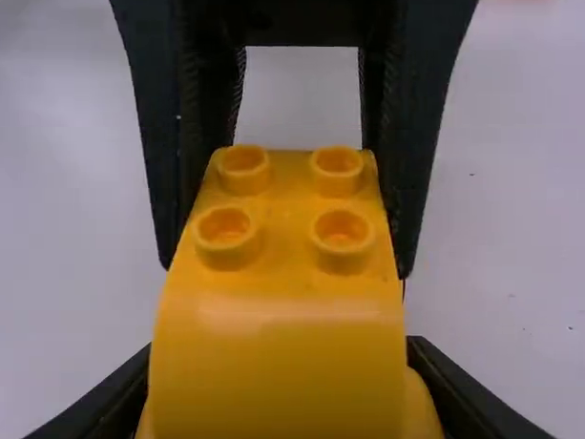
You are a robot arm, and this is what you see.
The camera depth at point (x=135, y=111) is 19.7cm.
Seen from the camera, point (x=19, y=8) lies at a depth of 29.8cm.
The picture puts point (x=573, y=407) at a depth of 9.9cm.
